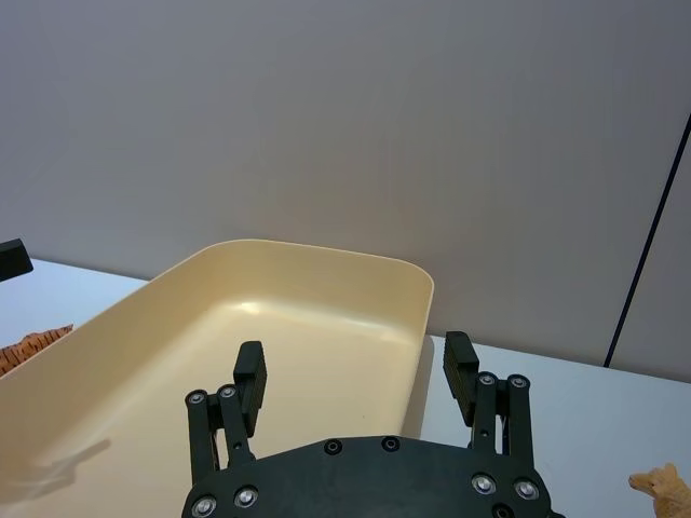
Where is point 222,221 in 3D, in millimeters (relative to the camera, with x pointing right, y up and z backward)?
(-137, 43, -482)

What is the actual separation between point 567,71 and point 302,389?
0.334 metres

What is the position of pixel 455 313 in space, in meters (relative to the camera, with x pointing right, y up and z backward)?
(0.116, -0.056, -0.443)

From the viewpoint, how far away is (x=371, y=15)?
338 millimetres

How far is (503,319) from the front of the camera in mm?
428

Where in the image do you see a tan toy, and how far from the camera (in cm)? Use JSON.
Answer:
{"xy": [663, 486], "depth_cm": 22.6}

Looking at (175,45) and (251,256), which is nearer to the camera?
(175,45)

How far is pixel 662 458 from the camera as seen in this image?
1.058 ft

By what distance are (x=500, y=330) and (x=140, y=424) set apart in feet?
1.124

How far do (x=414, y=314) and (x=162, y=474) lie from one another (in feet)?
0.840

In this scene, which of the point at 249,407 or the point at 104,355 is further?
the point at 104,355

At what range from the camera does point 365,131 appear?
383 millimetres

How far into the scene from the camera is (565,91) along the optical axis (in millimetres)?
321

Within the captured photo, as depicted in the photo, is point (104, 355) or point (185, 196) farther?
point (185, 196)

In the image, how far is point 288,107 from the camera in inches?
15.54

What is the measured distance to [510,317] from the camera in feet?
1.391

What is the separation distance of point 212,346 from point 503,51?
371 mm

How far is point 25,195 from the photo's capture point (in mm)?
559
